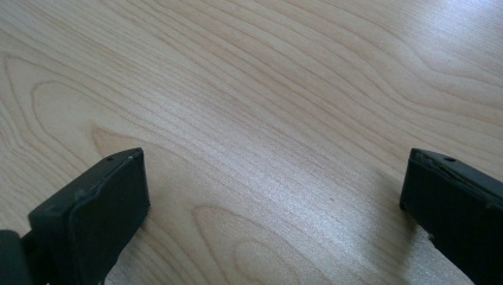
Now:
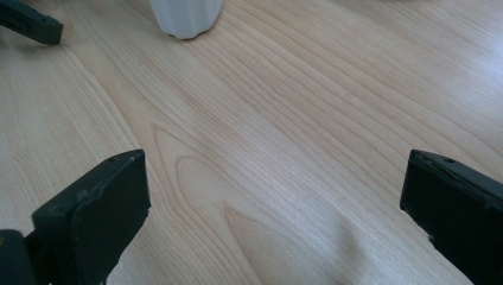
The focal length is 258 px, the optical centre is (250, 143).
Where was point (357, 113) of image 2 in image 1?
[252, 15]
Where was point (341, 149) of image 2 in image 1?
[233, 51]
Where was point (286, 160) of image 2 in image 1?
[170, 71]
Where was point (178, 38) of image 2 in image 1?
out of view
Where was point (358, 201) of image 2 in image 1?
[252, 100]
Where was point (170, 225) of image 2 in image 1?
[20, 158]
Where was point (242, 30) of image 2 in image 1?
out of view
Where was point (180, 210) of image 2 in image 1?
[36, 141]
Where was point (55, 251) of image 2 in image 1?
on the gripper
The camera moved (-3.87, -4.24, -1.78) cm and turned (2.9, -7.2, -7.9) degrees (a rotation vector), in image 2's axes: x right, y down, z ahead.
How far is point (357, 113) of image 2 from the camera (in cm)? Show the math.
Match in image 1: (252, 15)
Lens distortion: small
With the camera's turn undone = (252, 15) rotated by (-2.9, 7.2, 7.9) degrees = (301, 33)
Shift in y = 33 − 113 = -80 px
Pixels from centre = 33 − 143 = -110 px
Depth = (focal length × move down − pixels from centre × move ahead) ÷ shift = (258 × (-4.24) − (-110) × (-1.78)) ÷ (-80) = (-1093.92 − 195.8) ÷ (-80) = -1289.72 ÷ (-80) = 16.1 cm
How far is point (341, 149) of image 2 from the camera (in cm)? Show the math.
Match in image 1: (233, 51)
Lens distortion: small
With the camera's turn undone = (233, 51) rotated by (-2.9, 7.2, 7.9) degrees = (277, 66)
Shift in y = 66 − 149 = -83 px
Pixels from centre = 66 − 143 = -77 px
Depth = (focal length × move down − pixels from centre × move ahead) ÷ shift = (258 × (-4.24) − (-77) × (-1.78)) ÷ (-83) = (-1093.92 − 137.06) ÷ (-83) = -1230.98 ÷ (-83) = 14.8 cm
